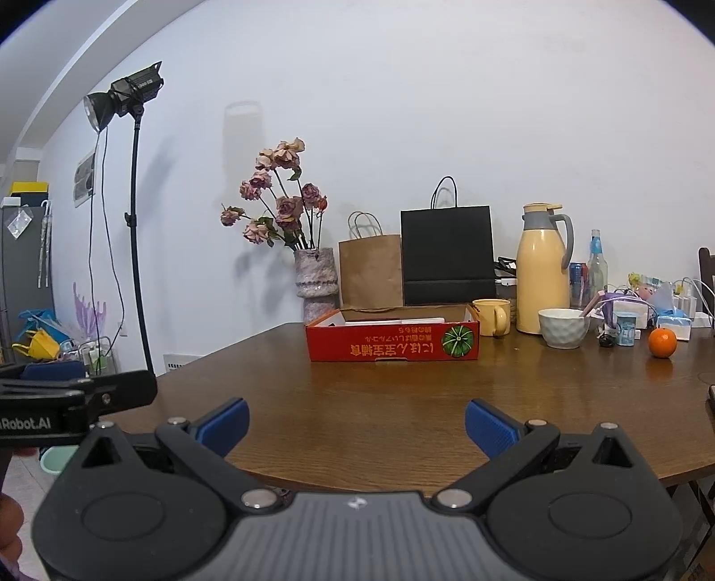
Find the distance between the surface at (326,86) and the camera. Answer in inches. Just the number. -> 37.7
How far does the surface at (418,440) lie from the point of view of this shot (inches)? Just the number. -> 13.0
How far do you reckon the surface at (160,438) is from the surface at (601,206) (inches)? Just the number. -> 44.3
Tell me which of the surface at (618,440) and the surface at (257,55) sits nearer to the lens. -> surface at (618,440)
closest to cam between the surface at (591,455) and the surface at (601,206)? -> surface at (591,455)
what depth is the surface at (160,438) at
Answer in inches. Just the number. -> 2.9
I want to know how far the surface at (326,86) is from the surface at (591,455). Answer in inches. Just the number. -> 49.5
